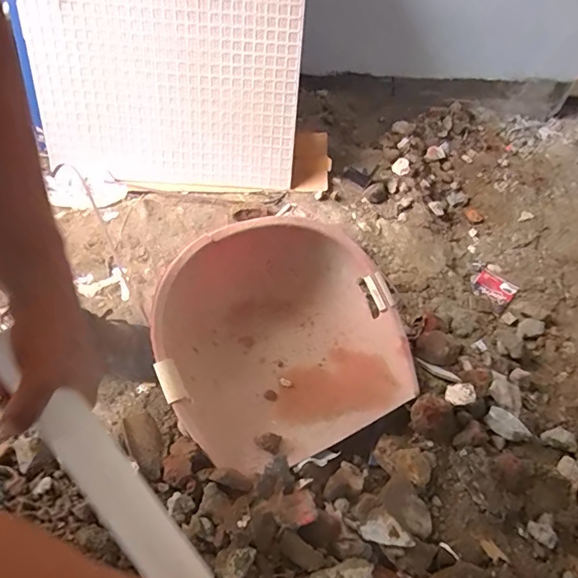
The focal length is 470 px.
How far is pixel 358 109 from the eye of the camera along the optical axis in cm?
140.9

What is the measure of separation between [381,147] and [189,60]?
1.829 ft

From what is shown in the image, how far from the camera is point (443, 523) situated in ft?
2.42

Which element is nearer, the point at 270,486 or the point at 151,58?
the point at 270,486

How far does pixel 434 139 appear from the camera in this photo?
1379mm

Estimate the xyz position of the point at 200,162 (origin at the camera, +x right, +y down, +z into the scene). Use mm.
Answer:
(-213, -301, 1134)

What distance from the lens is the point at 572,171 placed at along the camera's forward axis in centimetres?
136.0

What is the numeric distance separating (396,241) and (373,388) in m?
0.44

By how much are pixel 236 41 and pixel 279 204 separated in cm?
36.0

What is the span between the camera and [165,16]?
1006mm

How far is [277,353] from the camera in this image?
0.87 meters

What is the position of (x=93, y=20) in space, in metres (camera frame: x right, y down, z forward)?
(-0.412, -0.561, 1.009)

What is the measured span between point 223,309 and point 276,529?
0.41 metres

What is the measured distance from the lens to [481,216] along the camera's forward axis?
4.199 ft

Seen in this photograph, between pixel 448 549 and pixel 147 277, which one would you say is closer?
pixel 448 549

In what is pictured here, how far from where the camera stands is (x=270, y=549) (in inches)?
25.62

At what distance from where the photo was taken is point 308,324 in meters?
0.92

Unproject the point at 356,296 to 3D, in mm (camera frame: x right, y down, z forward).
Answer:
(130, 16, 902)

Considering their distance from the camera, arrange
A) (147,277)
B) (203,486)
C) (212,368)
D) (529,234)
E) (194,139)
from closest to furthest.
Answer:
(203,486) → (212,368) → (147,277) → (194,139) → (529,234)

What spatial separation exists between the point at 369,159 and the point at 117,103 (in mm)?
666

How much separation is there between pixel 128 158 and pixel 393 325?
2.456 feet

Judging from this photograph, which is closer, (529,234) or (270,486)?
(270,486)

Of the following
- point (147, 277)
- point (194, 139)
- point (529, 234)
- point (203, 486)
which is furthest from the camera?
point (529, 234)
